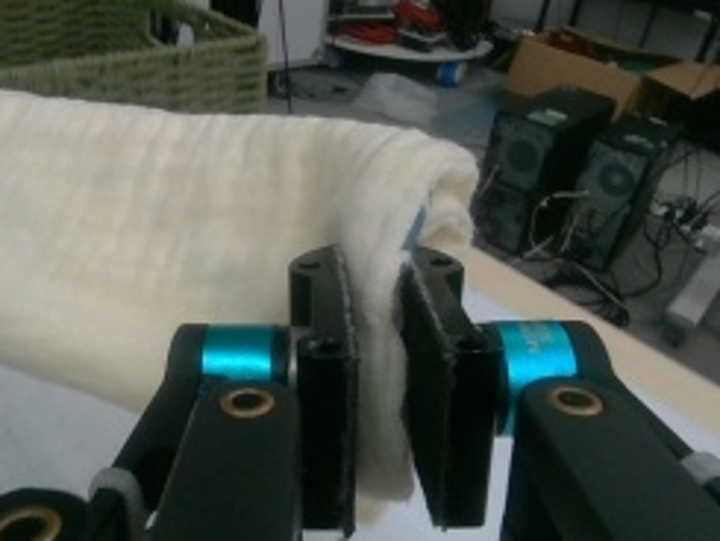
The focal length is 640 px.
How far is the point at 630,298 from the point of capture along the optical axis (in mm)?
1706

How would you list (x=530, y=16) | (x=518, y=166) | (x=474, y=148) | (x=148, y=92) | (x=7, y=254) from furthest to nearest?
(x=530, y=16), (x=474, y=148), (x=518, y=166), (x=148, y=92), (x=7, y=254)

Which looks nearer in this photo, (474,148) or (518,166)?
(518,166)

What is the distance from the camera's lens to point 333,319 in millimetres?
84

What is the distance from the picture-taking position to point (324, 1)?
2.464 m

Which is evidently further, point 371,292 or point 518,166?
point 518,166

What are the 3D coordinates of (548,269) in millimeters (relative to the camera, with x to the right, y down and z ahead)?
(492, -3, 1734)

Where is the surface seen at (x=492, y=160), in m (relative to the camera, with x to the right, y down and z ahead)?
(0.341, -0.288, 1.710)

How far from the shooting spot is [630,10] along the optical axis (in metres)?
2.991

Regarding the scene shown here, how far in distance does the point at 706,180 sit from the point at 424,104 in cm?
107.6

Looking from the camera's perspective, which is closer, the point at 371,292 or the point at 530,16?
the point at 371,292

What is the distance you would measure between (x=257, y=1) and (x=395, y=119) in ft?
3.824

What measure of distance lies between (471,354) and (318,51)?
8.811 ft

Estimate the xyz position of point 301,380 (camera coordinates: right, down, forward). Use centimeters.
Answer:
(-0.7, 1.3, 7.6)

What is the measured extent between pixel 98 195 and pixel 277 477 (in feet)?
0.399

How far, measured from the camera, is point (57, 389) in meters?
0.311

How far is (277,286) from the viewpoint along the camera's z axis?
14.1 cm

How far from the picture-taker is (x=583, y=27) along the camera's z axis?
10.328 ft

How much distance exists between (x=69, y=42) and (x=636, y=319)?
4.779ft

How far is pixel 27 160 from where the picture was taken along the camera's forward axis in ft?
0.519

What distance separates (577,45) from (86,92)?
269.7 cm

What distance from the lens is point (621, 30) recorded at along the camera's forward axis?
9.986ft

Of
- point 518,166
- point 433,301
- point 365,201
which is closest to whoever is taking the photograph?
point 433,301
